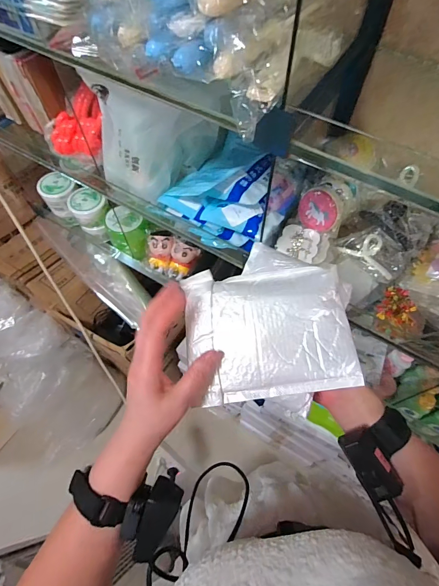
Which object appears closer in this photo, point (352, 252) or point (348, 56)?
point (348, 56)

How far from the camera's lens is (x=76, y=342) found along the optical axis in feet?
3.81

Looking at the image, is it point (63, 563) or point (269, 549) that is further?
point (63, 563)

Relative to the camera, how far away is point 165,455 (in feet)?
3.31

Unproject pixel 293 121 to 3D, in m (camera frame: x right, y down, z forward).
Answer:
(0.074, -0.169, 0.326)

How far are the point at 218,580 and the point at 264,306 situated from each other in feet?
0.73

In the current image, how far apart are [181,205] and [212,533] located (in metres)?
0.50

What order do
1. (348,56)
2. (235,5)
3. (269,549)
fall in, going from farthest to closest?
(348,56), (235,5), (269,549)

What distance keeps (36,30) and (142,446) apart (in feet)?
1.72

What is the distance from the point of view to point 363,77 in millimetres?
481

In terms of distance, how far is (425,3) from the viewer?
39.3 centimetres

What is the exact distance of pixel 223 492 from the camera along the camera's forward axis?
2.276 feet

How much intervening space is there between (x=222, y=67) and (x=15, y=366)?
111.0cm

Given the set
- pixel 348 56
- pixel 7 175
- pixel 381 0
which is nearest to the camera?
pixel 381 0

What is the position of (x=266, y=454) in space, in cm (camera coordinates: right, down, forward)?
(18.1, 61.8, 120.1)

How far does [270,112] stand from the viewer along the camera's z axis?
0.32 m

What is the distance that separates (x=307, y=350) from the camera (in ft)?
1.04

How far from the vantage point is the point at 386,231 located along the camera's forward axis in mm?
503

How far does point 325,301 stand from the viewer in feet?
1.07

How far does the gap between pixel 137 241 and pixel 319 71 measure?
0.59 metres

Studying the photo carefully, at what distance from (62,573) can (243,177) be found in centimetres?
54.5

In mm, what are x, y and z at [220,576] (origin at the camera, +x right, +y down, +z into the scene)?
(1, 204, 222)

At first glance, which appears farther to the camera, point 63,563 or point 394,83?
point 394,83
